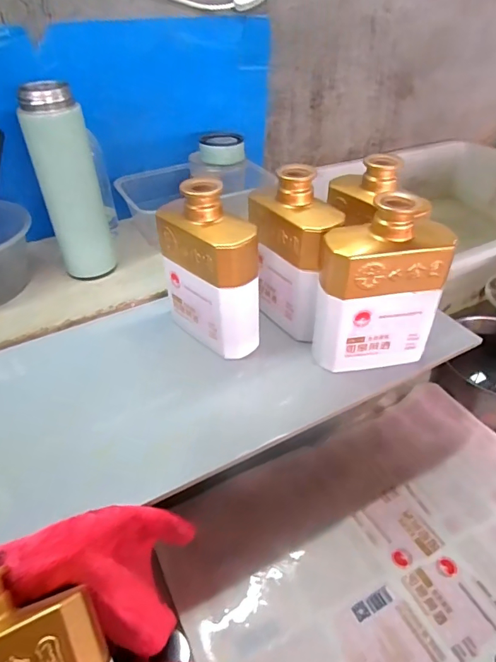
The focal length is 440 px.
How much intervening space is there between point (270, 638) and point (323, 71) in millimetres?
760

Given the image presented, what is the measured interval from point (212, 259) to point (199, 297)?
61 mm

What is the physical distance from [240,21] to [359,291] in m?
0.45

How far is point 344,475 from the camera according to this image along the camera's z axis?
48.3cm

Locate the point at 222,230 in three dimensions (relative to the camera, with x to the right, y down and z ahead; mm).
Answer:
(-23, -91, 399)

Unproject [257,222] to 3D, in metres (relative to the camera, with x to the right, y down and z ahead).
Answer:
(0.009, -0.108, 0.442)

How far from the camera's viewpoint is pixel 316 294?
42.1 centimetres

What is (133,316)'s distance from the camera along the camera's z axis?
1.737 feet

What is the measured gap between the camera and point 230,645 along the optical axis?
36.5cm

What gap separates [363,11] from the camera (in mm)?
684

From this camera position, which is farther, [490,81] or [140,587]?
[490,81]

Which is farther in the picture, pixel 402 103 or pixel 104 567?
pixel 402 103

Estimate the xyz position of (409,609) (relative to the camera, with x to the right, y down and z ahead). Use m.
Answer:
(0.141, 0.242, 0.386)

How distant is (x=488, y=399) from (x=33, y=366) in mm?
514

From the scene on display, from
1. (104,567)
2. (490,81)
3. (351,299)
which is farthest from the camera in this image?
(490,81)

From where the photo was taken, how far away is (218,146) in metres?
0.60

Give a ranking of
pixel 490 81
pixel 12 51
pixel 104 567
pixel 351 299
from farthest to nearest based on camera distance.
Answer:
pixel 490 81, pixel 12 51, pixel 351 299, pixel 104 567

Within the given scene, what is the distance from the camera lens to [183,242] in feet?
1.33

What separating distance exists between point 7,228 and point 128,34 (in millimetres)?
279

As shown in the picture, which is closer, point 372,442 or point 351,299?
point 351,299

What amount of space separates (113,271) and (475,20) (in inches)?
32.30

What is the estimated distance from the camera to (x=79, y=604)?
266 millimetres

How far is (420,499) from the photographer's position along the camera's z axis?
0.47 metres
